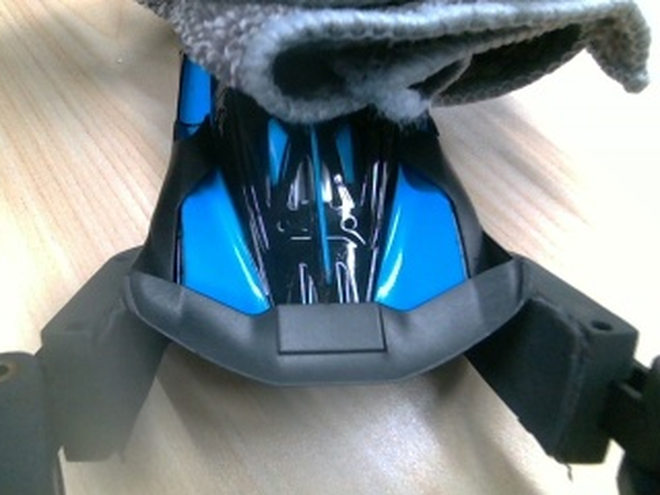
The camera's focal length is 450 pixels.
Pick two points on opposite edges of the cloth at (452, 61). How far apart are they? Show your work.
Real size ≈ 9.2 cm
Endpoints: (199, 61), (646, 61)
Size in the image = 646 − 199 = 447 px
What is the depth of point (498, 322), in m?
0.064
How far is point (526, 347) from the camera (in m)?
0.070
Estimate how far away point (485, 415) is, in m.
0.096
